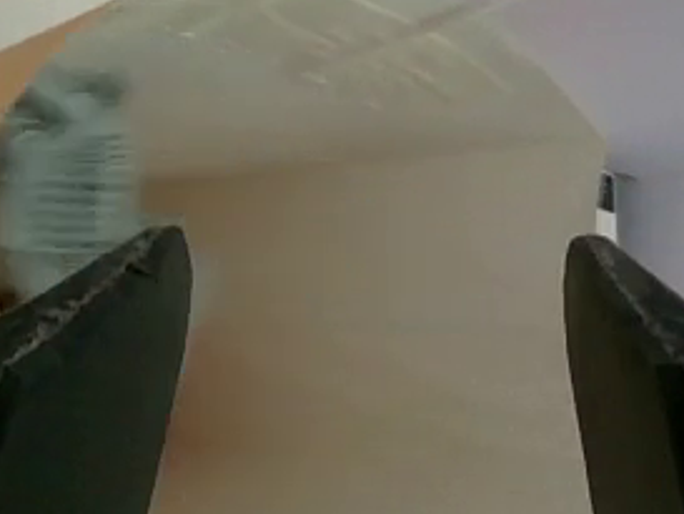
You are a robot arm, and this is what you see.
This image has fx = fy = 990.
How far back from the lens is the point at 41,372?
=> roughly 98 mm
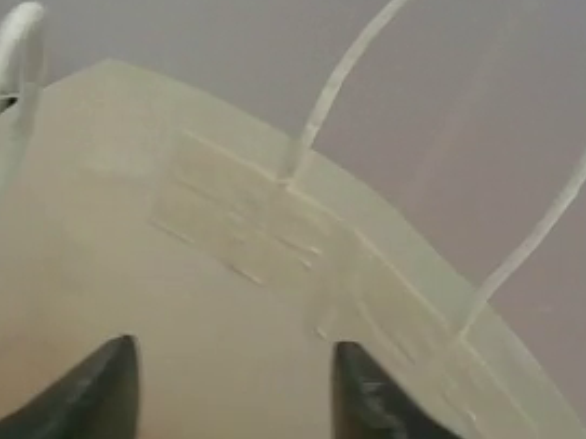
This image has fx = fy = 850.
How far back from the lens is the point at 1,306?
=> roughly 317 mm
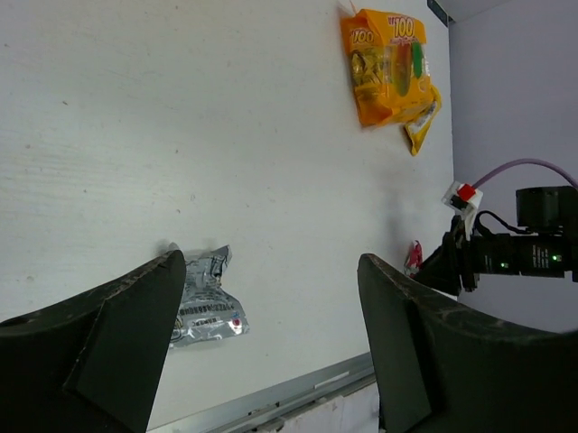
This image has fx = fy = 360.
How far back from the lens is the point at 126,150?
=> roughly 295 mm
